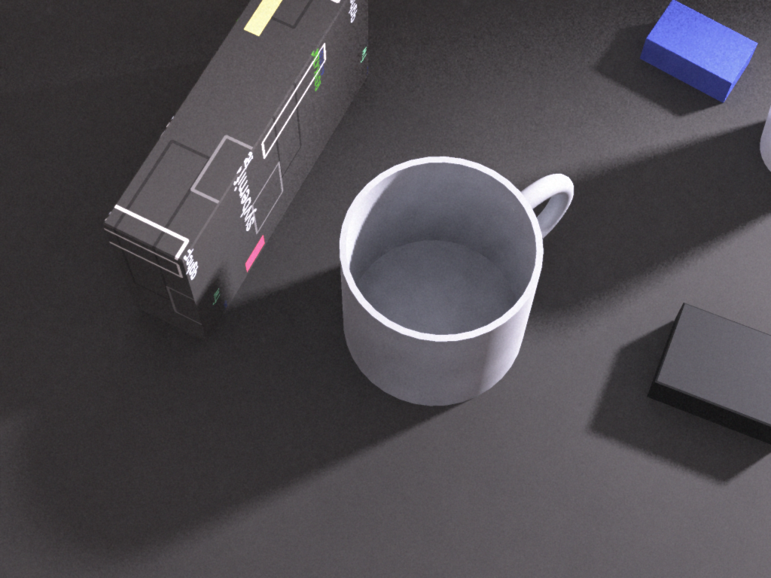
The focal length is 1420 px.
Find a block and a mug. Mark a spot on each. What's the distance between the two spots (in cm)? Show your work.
Block: at (698, 50), depth ≈ 76.4 cm
Mug: at (443, 275), depth ≈ 72.9 cm
Difference in the image plane ≈ 18.4 cm
Depth difference = 76.4 - 72.9 = 3.5 cm
Straight-line distance = √(difference in the image plane² + depth difference²) = √(18.4² + 3.5²) = 18.7 cm
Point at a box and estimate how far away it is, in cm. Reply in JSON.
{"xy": [236, 156], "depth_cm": 64.8}
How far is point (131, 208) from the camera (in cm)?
63.8
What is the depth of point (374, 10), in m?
0.80
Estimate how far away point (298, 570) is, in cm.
67.3
